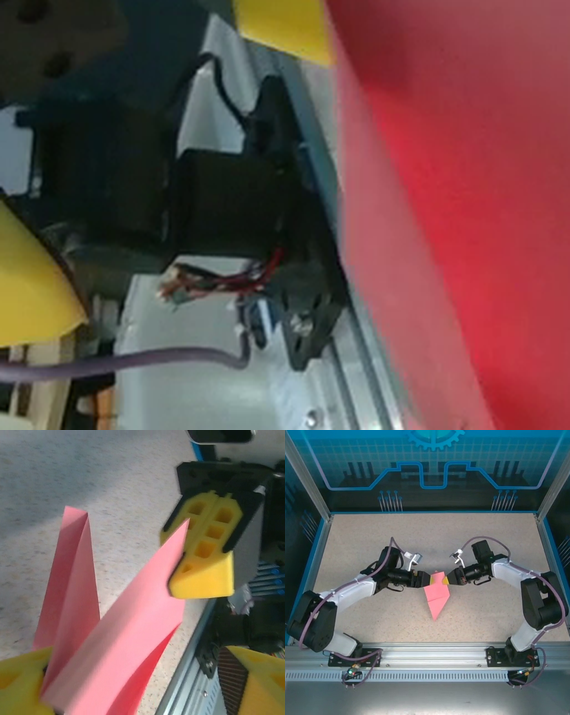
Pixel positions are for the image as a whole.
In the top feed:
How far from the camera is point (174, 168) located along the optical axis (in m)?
0.49

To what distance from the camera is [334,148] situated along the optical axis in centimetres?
49.2

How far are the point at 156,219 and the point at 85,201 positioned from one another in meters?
0.04

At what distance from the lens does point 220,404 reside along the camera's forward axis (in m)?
0.65

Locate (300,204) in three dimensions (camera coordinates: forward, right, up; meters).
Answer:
(0.508, 0.010, 0.007)

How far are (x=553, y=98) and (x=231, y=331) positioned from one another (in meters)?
0.55

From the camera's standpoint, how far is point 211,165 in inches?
19.84

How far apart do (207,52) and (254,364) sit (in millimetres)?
334

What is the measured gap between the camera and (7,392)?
2.07 m

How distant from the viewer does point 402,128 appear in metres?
0.11

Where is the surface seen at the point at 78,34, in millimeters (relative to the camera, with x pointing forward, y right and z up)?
(189, -42, 37)

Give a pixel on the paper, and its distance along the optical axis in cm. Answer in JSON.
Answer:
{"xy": [555, 137], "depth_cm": 10.0}

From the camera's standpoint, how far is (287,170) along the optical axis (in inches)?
20.73

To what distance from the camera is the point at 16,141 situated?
46.1 cm
